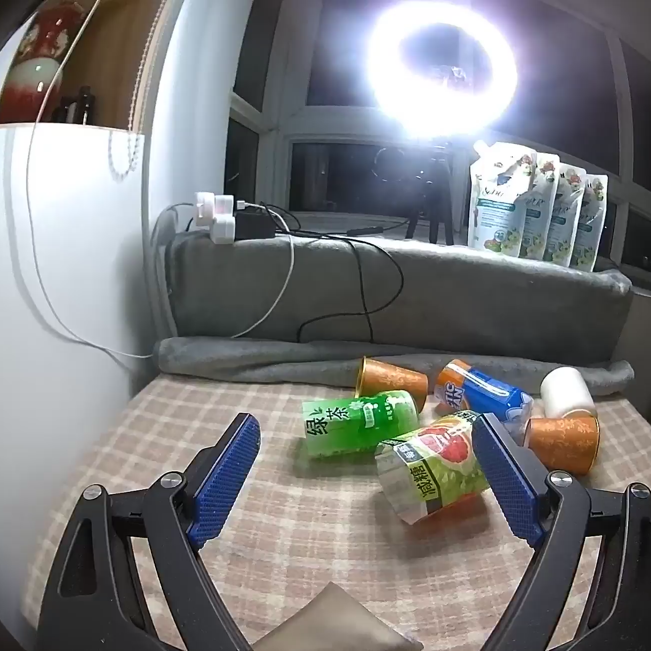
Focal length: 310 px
> Which direction, right or left, in the image should the grey blanket roll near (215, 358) be carried to place it onto the green tea bottle near (351, 423)?
Right.
> Does nudging the green tea bottle near (351, 423) on its left side, as the camera sees it, move it farther or closer, relative to the grey blanket roll?
Farther.
